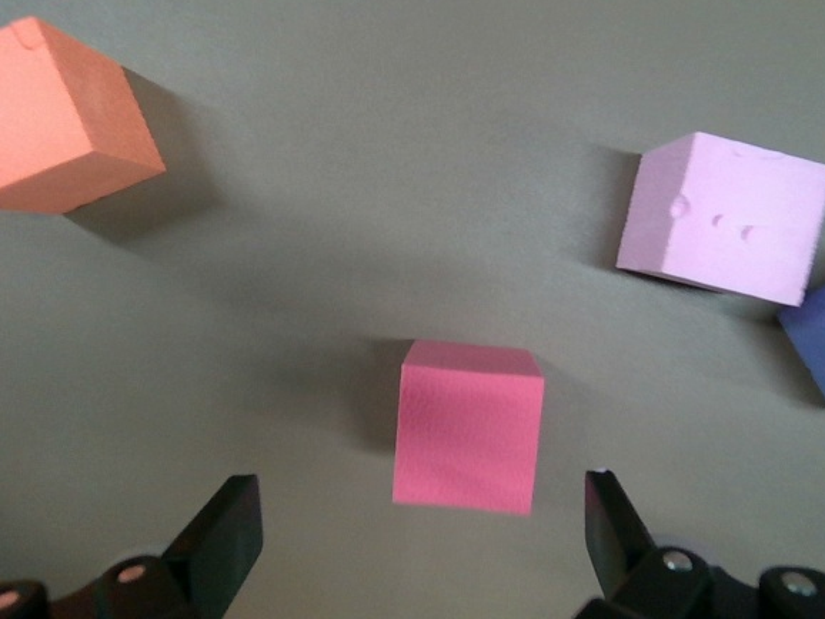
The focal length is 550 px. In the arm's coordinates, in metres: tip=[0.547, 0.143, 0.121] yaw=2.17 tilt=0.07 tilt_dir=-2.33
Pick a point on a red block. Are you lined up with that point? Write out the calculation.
Red block: pixel (468, 424)
Spot straight below the gripper: (434, 417)
Offset right in the picture ≈ 0.014 m
Offset up in the picture ≈ -0.004 m
Picture right, in the arm's axes = (cos(yaw), sin(yaw)) = (cos(2.17), sin(2.17)) = (-0.564, 0.826)
Picture up, in the arm's axes = (-sin(yaw), cos(yaw)) = (-0.826, -0.564)
Move = offset right × picture right + offset up × picture up = 0.014 × (-0.564, 0.826) + (-0.004) × (-0.826, -0.564) = (-0.005, 0.014) m
Target = tip + move = (0.547, 0.143) + (-0.005, 0.014) = (0.542, 0.157) m
Distance to move = √((-0.005)² + 0.014²) = 0.015 m
Lined up (within 0.02 m)? 0.015 < 0.02, so yes
